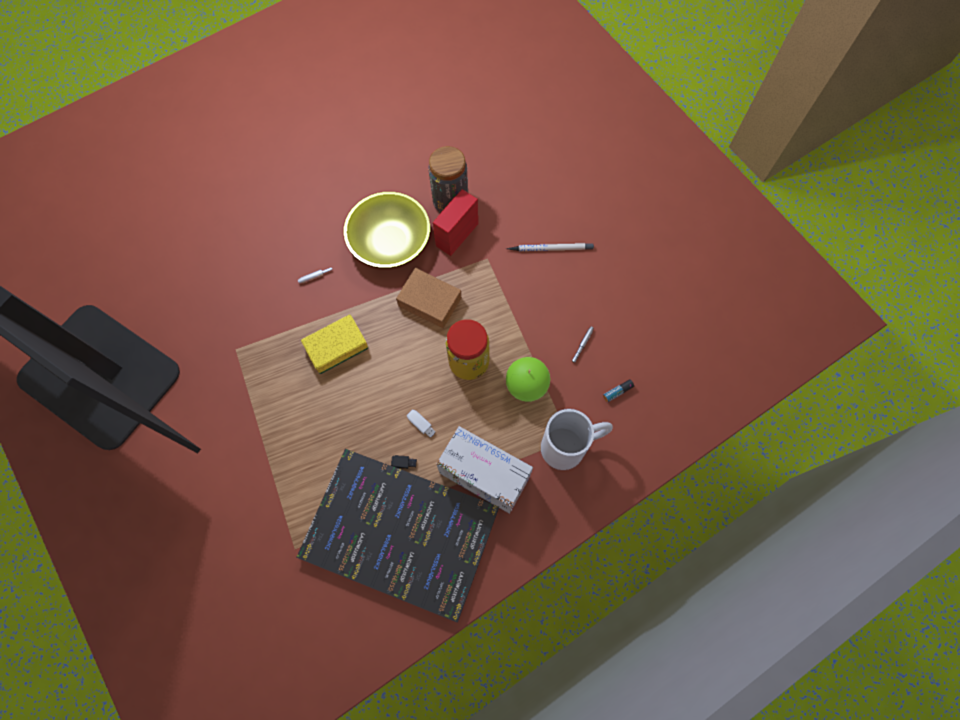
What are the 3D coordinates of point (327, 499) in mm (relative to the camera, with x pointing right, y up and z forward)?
(-225, -206, 1007)

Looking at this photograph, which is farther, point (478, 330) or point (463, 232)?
point (463, 232)

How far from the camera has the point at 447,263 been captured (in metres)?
1.157

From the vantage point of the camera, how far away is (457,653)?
61.57 inches

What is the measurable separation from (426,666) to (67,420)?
3.080 ft

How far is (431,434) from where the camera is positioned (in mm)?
1049

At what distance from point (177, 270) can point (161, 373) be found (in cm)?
18.9

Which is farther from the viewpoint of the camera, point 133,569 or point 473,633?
point 473,633

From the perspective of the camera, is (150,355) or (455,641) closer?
(150,355)

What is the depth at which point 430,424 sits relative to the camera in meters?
1.054

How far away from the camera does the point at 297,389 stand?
1083 mm

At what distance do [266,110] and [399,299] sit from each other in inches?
19.12

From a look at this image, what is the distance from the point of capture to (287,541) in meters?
1.003

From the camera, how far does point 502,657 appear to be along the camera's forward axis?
5.118ft

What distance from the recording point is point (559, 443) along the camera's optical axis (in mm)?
1045

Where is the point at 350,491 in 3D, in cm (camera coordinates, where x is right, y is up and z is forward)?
(-19.2, -19.5, 101.0)

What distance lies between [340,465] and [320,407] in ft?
0.345
